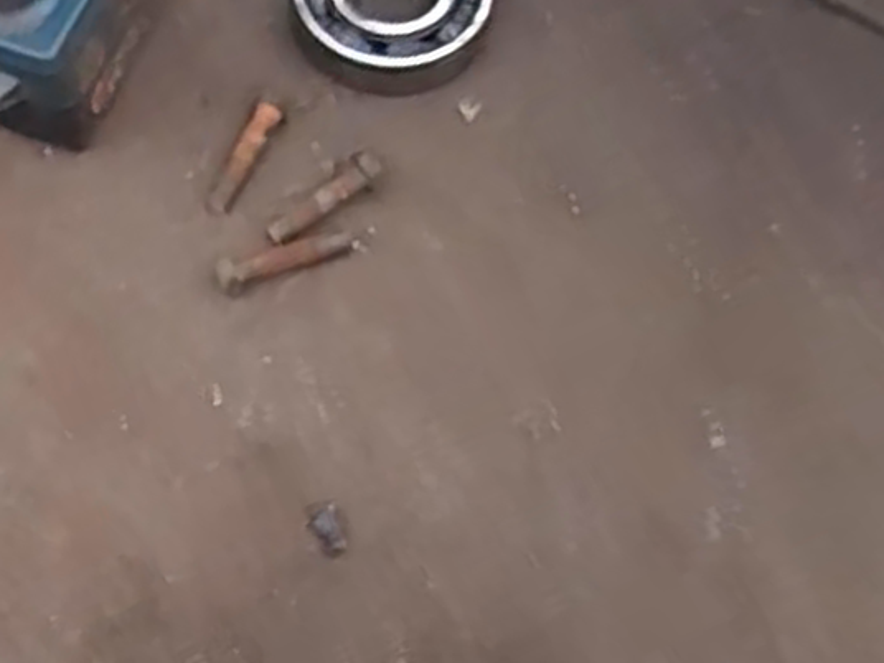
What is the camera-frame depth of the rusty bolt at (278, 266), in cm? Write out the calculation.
Edges: (215, 277), (356, 240)
Actual size across the line of sight ≈ 6.5 cm
Apparent size = √((356 - 215)² + (277 - 240)²) = 146 px
Focal length ≈ 1280 px
Depth = focal length · actual size / apparent size = 1280 · 6.5 / 146 = 57.0 cm
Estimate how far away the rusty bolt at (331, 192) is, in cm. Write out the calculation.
Edges: (273, 244), (377, 157)
Actual size across the line of sight ≈ 6.1 cm
Apparent size = √((377 - 273)² + (244 - 157)²) = 136 px
Depth = focal length · actual size / apparent size = 1280 · 6.1 / 136 = 57.4 cm
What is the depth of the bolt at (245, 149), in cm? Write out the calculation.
Edges: (274, 101), (218, 213)
Actual size across the line of sight ≈ 5.7 cm
Apparent size = √((274 - 218)² + (213 - 101)²) = 125 px
Depth = focal length · actual size / apparent size = 1280 · 5.7 / 125 = 58.4 cm
